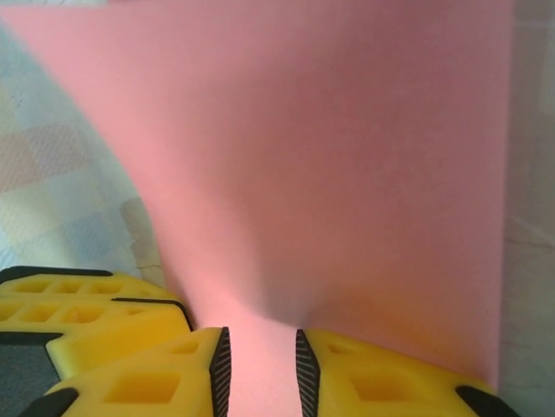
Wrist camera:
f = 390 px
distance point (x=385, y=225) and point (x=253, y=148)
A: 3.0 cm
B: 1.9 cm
A
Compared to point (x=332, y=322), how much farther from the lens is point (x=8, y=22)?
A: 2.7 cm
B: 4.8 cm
B
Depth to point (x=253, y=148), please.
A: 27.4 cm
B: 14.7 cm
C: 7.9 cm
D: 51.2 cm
C
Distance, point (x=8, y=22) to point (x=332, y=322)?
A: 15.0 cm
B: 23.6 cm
A
